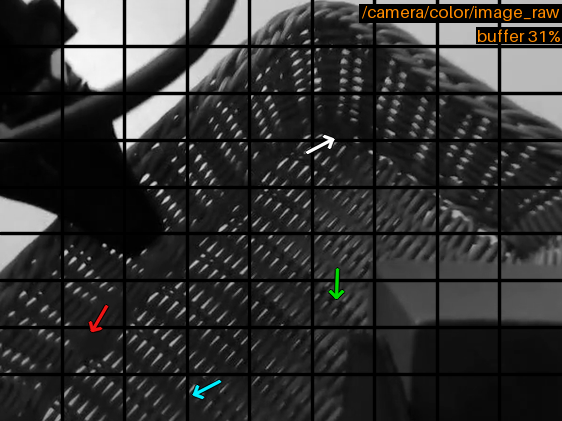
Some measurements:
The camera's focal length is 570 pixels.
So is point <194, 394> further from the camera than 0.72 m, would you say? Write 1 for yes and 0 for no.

0

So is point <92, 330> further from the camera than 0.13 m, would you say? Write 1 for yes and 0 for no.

1

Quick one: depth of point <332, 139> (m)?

0.373

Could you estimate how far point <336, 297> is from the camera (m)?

0.332

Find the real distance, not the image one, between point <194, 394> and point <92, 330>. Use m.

0.064

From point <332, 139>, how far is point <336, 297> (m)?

0.105

